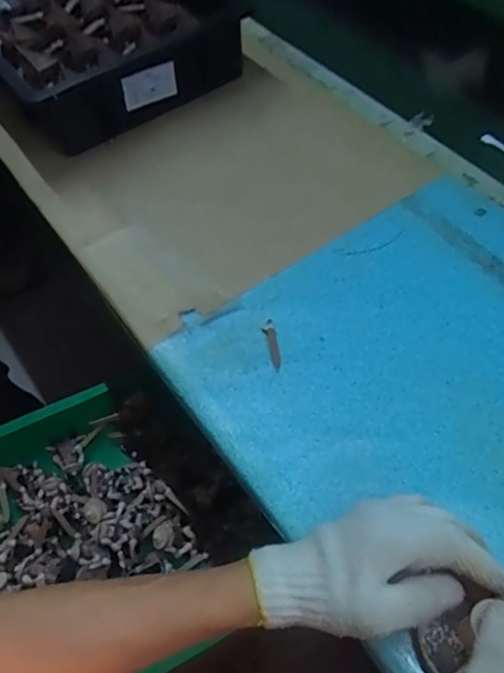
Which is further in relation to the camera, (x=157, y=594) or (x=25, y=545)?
(x=25, y=545)

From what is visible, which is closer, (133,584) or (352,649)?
(133,584)

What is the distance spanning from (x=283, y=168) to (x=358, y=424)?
0.339 meters

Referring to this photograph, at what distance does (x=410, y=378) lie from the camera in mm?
503

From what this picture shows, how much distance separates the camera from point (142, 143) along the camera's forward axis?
732mm

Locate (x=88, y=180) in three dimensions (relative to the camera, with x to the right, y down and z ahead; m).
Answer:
(-0.197, -0.186, 0.701)

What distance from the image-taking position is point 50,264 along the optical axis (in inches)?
60.38

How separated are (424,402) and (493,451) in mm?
71

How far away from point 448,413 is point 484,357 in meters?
0.073

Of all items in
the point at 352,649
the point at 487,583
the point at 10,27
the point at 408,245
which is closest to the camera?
the point at 487,583

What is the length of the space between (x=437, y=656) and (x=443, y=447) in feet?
0.547

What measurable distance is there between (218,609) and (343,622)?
82 millimetres

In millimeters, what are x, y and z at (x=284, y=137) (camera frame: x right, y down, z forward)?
(41, -241, 701)

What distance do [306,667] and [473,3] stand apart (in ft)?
4.547

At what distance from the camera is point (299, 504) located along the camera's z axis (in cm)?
44.5

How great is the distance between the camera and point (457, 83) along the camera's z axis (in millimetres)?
1420

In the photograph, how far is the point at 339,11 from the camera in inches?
51.74

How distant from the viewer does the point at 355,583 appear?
33.2 centimetres

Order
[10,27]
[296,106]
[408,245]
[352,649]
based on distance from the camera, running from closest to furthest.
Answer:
[408,245] < [296,106] < [10,27] < [352,649]

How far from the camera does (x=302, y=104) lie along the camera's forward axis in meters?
0.756

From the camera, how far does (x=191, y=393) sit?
1.693ft

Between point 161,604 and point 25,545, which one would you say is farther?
point 25,545

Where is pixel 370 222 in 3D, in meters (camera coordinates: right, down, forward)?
(0.133, -0.126, 0.626)
